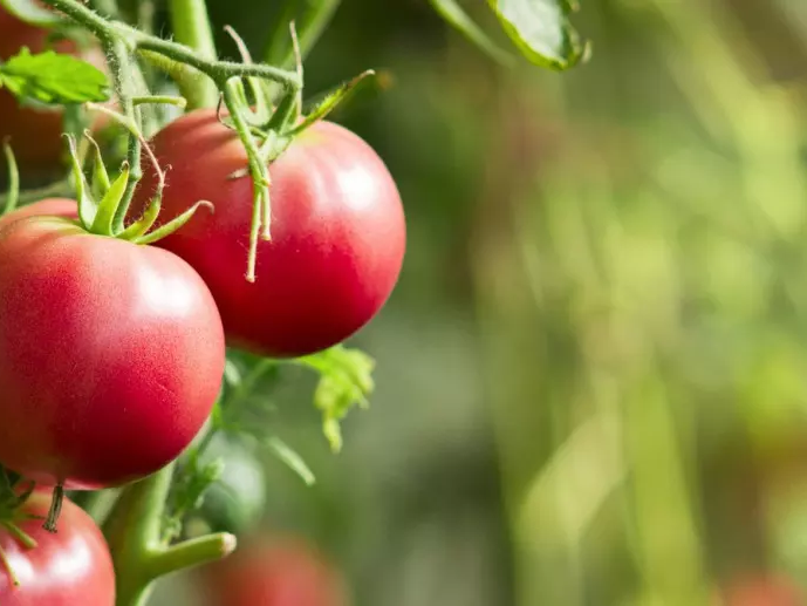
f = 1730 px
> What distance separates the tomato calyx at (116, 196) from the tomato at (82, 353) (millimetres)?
Approximately 48 mm
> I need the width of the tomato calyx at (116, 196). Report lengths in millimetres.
Approximately 36 mm
